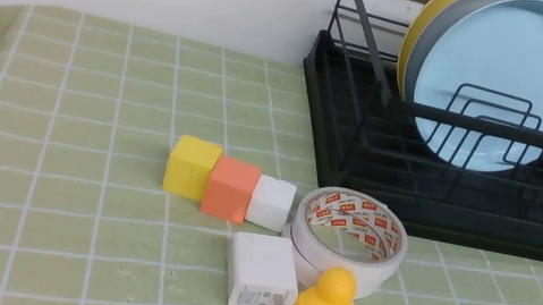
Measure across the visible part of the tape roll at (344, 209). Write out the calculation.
Physical span ≈ 8.8 cm
Opposite edges: (295, 215), (392, 274)
Span in the image = √((392 - 295)² + (274 - 215)²) = 114 px
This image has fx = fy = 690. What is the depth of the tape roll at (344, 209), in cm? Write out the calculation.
Distance from the camera = focal length · physical span / span in the image = 690 · 8.8 / 114 = 53.3 cm
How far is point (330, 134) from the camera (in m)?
0.66
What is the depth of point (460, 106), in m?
0.70
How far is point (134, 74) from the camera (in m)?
0.67
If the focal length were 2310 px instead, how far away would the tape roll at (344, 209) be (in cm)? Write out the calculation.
Distance from the camera = focal length · physical span / span in the image = 2310 · 8.8 / 114 = 178.3 cm
